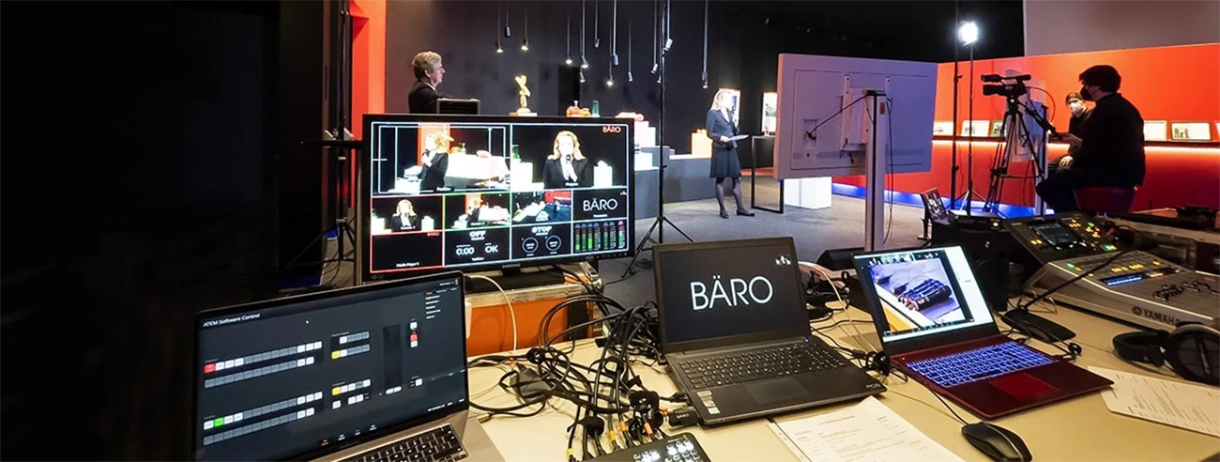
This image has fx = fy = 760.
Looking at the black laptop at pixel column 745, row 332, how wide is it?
My estimate is 0.33 m.
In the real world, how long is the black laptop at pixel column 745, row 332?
I'd put the black laptop at pixel column 745, row 332 at 0.47 m.
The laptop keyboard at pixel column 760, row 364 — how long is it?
around 0.30 m
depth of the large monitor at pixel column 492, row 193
1.61 m.
